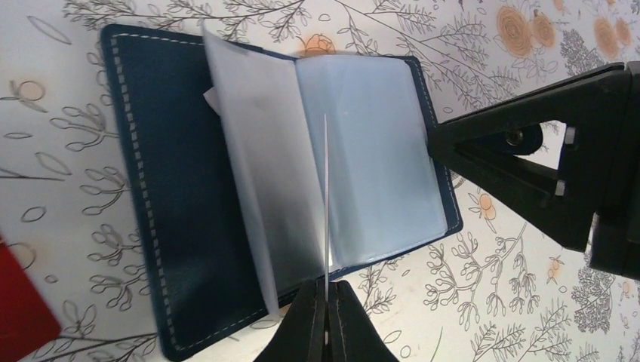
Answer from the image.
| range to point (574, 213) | 12 cm |
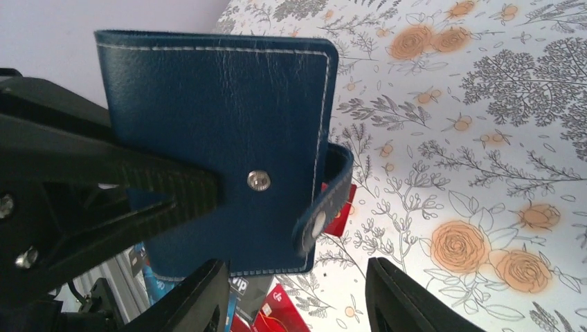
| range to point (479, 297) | 20 cm |
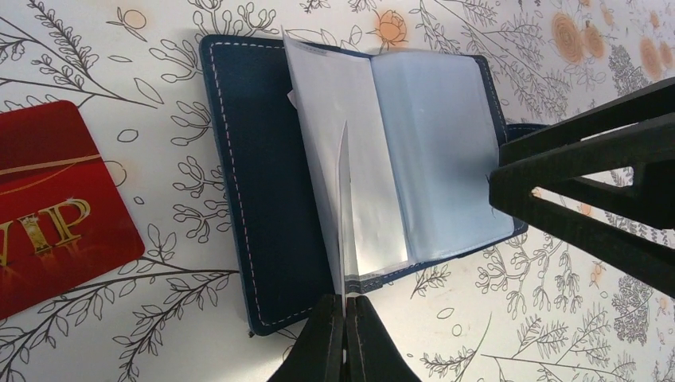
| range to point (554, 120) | 24 cm |
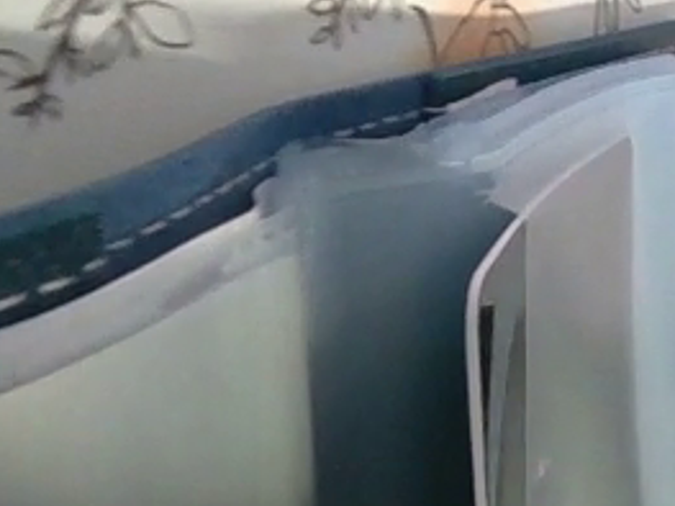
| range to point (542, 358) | 11 cm |
